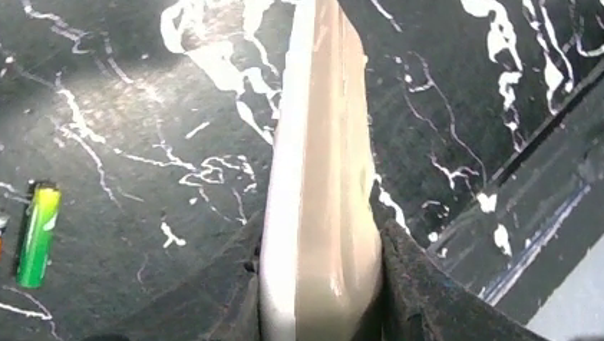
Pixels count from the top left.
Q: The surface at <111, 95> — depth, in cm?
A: It's roughly 26.9 centimeters from the lens.
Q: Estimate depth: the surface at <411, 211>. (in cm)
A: It's 37.5 centimeters away.
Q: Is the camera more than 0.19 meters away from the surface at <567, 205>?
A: yes
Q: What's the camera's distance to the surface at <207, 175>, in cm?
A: 30.2 centimeters.
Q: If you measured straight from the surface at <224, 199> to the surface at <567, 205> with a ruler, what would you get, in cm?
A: Approximately 27.6 centimeters.
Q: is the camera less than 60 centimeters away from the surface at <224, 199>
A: yes
